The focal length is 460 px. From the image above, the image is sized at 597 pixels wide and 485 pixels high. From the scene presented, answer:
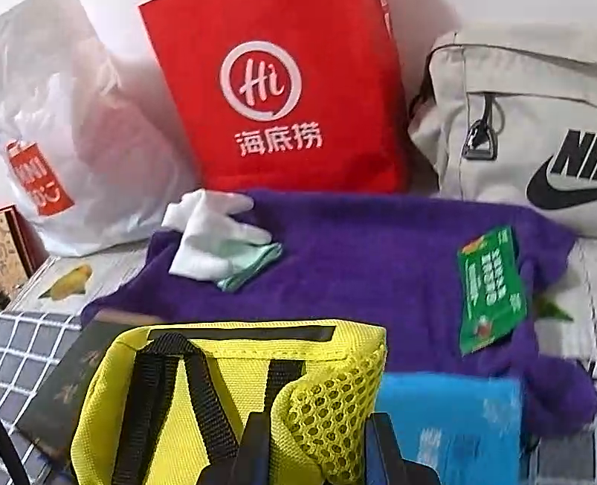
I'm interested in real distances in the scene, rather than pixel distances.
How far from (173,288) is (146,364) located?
281 millimetres

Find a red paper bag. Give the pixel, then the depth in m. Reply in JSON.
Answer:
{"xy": [281, 80], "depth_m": 0.427}

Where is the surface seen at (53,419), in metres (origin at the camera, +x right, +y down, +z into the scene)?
(-0.164, 0.110, 0.254)

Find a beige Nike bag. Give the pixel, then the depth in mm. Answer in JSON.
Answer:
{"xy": [593, 140], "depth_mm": 327}

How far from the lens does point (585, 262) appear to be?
1.116ft

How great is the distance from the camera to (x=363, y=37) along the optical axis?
38.3cm

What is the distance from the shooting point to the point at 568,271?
337 millimetres

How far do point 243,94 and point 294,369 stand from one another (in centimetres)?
37.9

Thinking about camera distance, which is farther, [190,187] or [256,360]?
[190,187]

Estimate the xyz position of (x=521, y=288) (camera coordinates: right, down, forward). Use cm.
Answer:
(15.4, 2.9, 28.9)

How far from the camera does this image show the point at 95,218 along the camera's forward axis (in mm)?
505

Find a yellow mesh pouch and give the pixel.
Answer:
[221, 400]

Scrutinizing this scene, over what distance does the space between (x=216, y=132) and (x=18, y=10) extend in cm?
26.9

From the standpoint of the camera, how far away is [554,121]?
342 millimetres

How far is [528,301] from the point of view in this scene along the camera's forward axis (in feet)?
0.917

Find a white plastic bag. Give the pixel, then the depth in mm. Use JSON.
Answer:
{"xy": [65, 125], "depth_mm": 435}

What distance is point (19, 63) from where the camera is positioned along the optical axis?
400mm

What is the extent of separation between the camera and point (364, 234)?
43.9 centimetres

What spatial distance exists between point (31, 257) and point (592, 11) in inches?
41.93

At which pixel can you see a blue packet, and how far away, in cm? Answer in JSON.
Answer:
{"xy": [459, 437], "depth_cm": 18.7}

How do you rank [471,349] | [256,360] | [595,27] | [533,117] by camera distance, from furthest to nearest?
[595,27] → [533,117] → [471,349] → [256,360]

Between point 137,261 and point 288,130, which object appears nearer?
point 288,130
